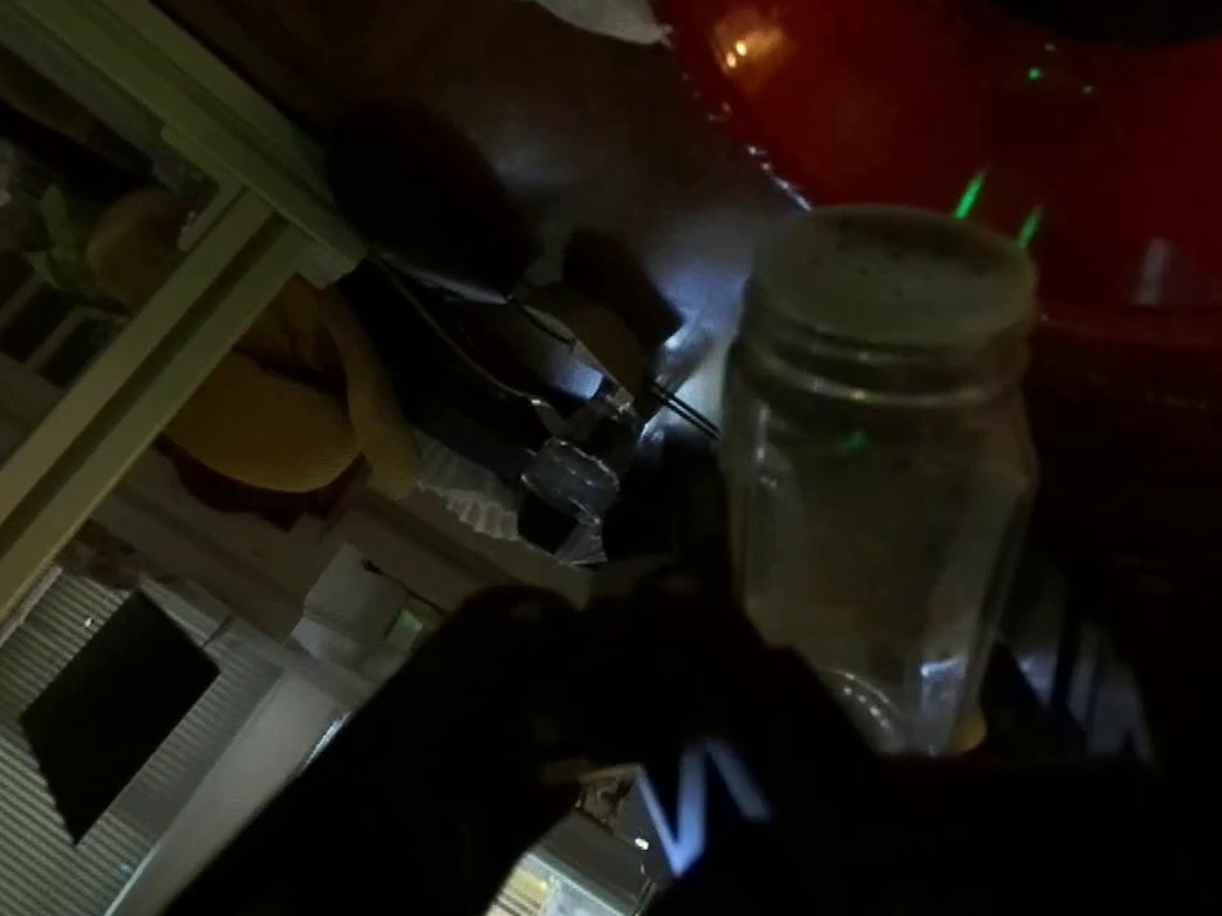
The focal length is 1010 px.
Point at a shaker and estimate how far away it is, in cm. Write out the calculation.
Location: (886, 433)
Edges: (725, 480), (1035, 480)
Apparent span = 1035 − 725 = 310 px
True span ≈ 4.4 cm
Distance from the camera = focal length × true span / apparent span = 1010 × 4.4 / 310 = 14.3 cm
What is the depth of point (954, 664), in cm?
15.2
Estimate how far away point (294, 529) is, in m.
2.057
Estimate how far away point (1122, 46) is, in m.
0.198
